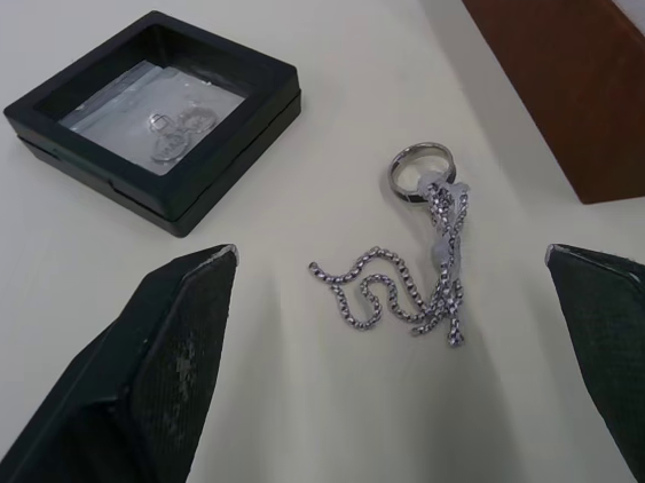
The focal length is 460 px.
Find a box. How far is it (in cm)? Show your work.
Position in the image: (93, 121)
Edge pixels: (85, 183), (220, 37)
Apparent size = √((220 - 85)² + (183 - 37)²) = 199 px
Actual size ≈ 7.1 cm
Distance = focal length · actual size / apparent size = 460 · 7.1 / 199 = 16.4 cm
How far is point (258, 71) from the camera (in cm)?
16.3
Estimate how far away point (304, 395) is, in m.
0.12
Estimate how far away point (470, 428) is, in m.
0.11
